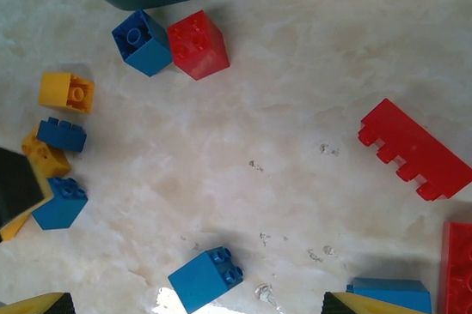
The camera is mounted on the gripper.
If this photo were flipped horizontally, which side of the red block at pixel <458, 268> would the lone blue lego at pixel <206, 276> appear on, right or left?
Right.
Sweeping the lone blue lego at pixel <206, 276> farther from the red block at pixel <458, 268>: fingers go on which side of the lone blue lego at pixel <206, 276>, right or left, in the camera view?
Right.
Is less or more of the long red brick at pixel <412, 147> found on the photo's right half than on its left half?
More.
